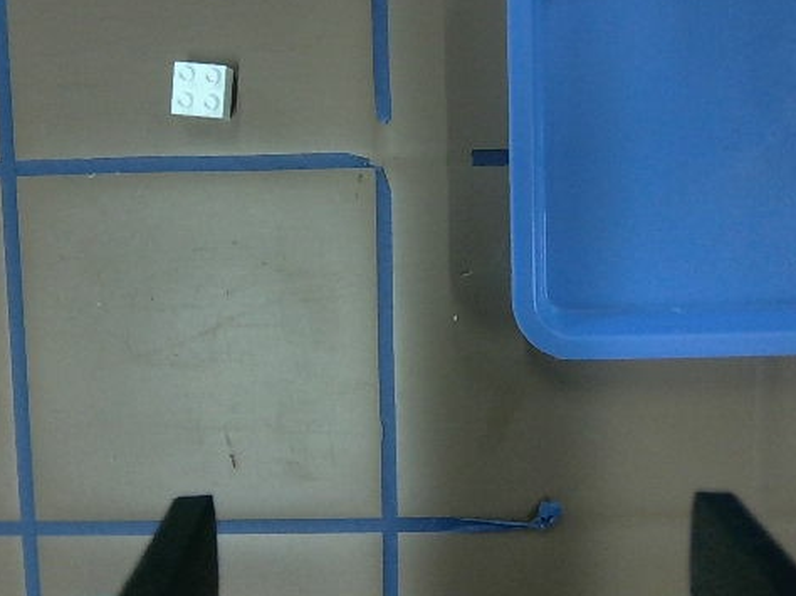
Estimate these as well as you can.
Lining my fingers up with the tray @ (719, 61) takes a sideways move of 18.4cm right.
In the wrist camera image, the vertical offset of the tray @ (719, 61) from the gripper's pointing line is 12.0cm up.
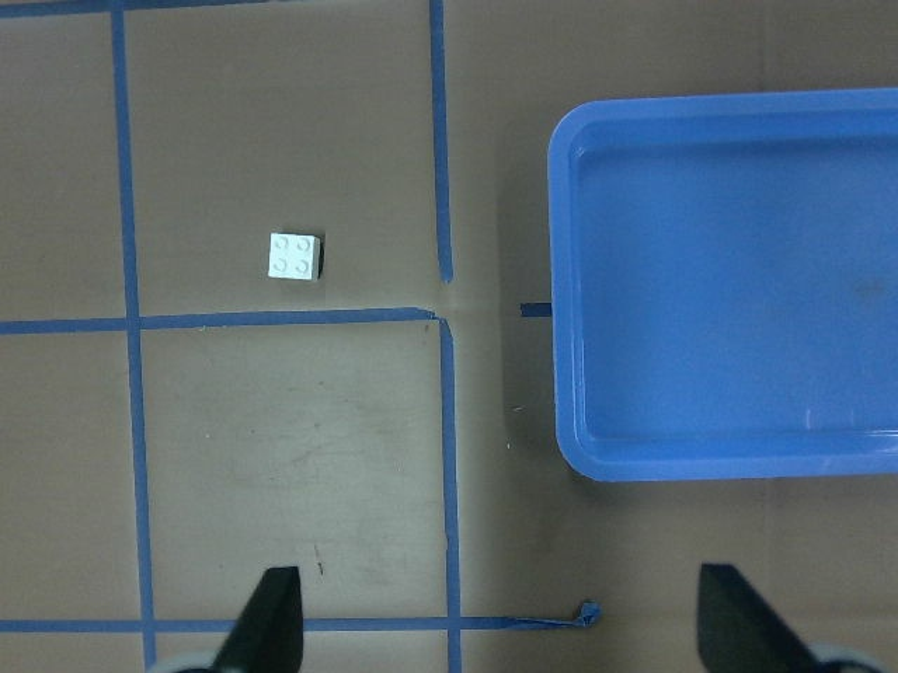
Lining my fingers up with the tray @ (724, 225) takes a sideways move of 18.5cm right.
In the wrist camera image, the vertical offset of the block @ (295, 255) from the gripper's pointing line is 8.2cm up.
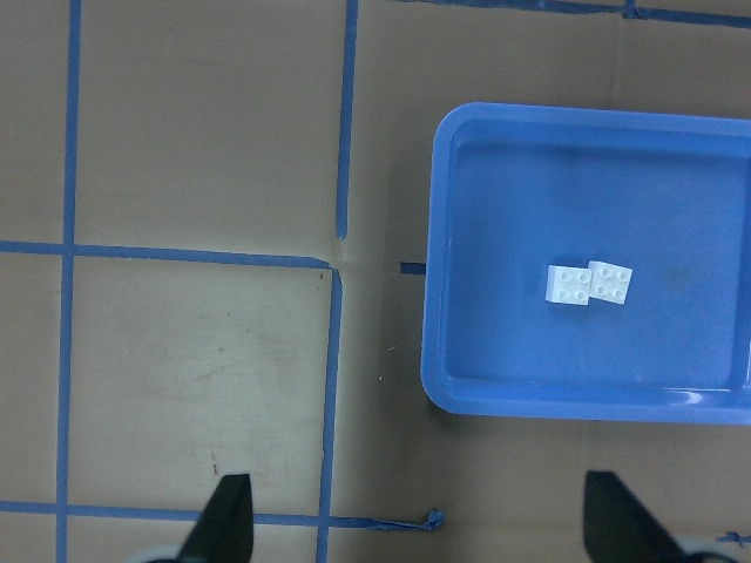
Lining my fingers up with the block @ (569, 284) takes a sideways move of 15.3cm right.
In the wrist camera image, the vertical offset of the block @ (569, 284) from the gripper's pointing line is 2.1cm up.
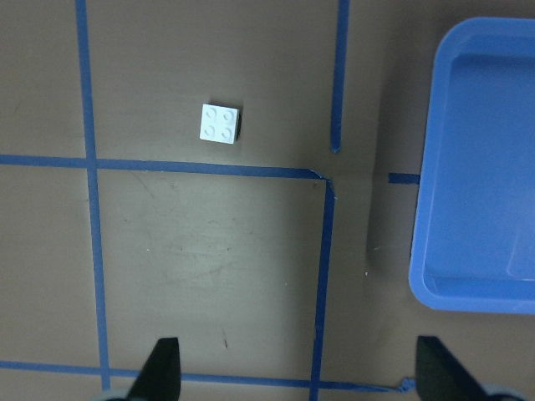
Lining my fingers up with the block @ (220, 120) takes a sideways move of 6.0cm left.
In the wrist camera image, the vertical offset of the block @ (220, 120) from the gripper's pointing line is 11.0cm up.
